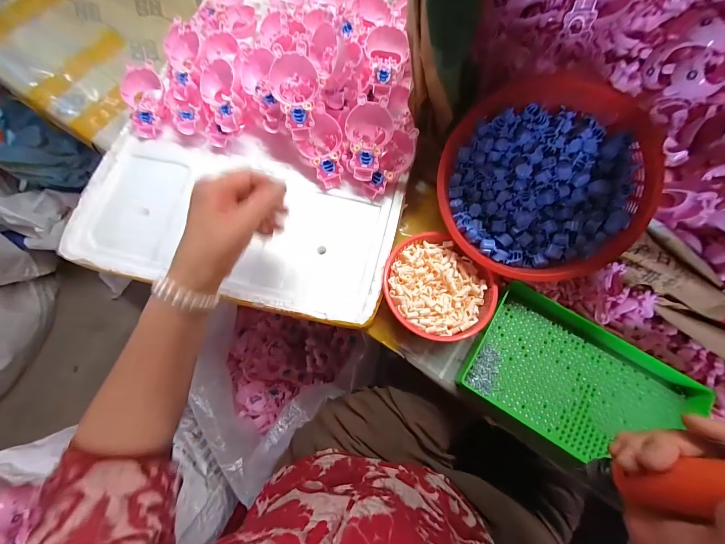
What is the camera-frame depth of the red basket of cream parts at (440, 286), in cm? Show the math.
Opposite edges: (383, 286), (498, 286)
Physical span parallel to the image plane ~ 14.6 cm
Span in the image = 498 - 383 = 115 px
Focal length ~ 310 px
Depth = focal length * physical span / span in the image = 310 * 14.6 / 115 = 39.4 cm
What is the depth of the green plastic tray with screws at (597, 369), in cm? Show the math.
Opposite edges: (502, 296), (709, 415)
Physical span parallel to the image plane ~ 27.8 cm
Span in the image = sqrt((709 - 502)**2 + (415 - 296)**2) = 239 px
Depth = focal length * physical span / span in the image = 310 * 27.8 / 239 = 36.1 cm
